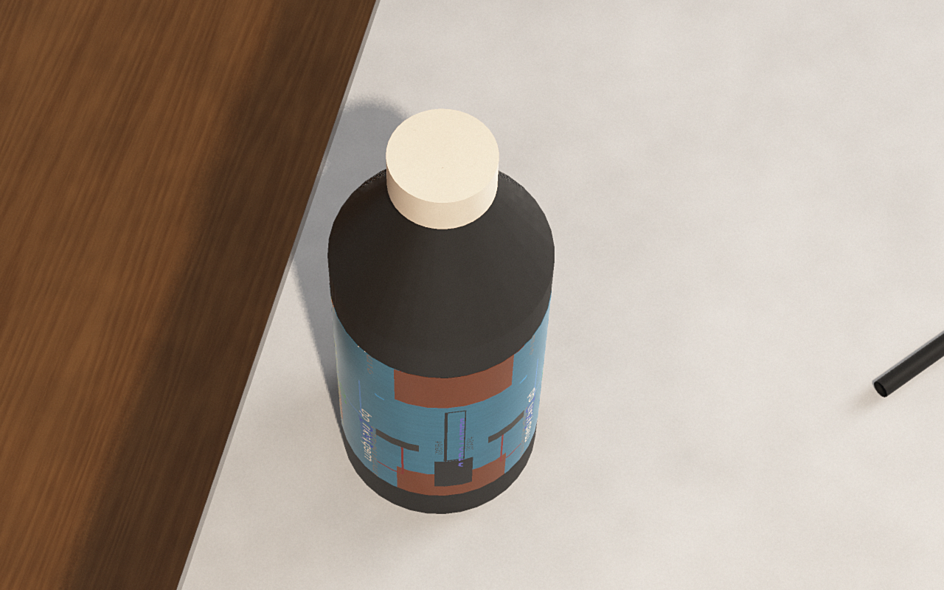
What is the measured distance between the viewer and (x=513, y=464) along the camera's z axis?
645 mm

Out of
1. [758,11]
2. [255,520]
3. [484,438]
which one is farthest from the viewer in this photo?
[758,11]

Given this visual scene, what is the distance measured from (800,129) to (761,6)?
0.058 metres

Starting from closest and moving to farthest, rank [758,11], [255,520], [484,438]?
1. [484,438]
2. [255,520]
3. [758,11]

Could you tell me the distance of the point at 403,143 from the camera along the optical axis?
1.739ft

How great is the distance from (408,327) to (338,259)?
3.0 cm

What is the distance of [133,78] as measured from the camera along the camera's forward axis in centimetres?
148.2

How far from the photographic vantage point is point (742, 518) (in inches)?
25.75

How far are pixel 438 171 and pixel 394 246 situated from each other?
0.096ft

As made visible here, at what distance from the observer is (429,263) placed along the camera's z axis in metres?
0.542

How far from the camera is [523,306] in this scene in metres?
0.559

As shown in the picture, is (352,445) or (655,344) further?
(655,344)

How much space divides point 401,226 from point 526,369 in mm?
74

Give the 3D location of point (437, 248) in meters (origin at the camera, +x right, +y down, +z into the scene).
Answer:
(-0.009, -0.012, 0.540)

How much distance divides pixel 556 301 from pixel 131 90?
846 mm

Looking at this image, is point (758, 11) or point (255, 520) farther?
point (758, 11)

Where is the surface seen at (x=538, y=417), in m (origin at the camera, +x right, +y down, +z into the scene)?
(0.022, 0.041, 0.671)

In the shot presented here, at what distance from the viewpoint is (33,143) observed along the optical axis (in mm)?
1451

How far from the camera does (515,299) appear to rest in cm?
55.6

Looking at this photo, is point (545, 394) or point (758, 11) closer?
point (545, 394)

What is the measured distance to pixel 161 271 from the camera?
4.591 feet

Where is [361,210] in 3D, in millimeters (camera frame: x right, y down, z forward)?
(-31, -24, 559)

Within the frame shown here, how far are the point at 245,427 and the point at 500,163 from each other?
0.137m
